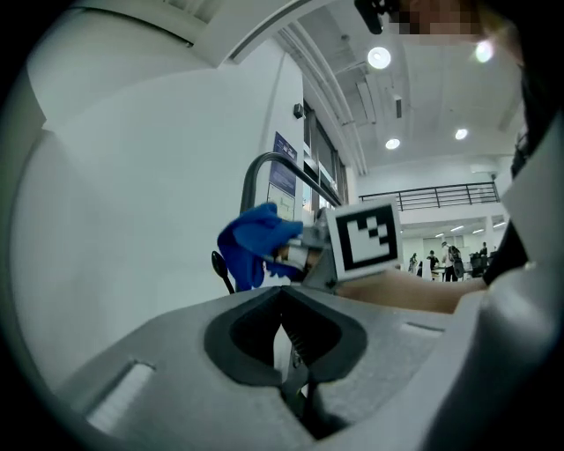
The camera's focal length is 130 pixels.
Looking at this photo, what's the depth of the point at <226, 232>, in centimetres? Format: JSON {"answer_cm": 14.8}
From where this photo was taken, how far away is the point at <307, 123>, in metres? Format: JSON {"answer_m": 2.459}
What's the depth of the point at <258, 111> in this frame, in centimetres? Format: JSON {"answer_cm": 78.6}
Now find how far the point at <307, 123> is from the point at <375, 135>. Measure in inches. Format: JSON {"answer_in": 121.4}
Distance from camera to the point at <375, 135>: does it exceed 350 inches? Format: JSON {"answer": false}
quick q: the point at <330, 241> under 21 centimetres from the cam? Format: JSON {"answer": true}
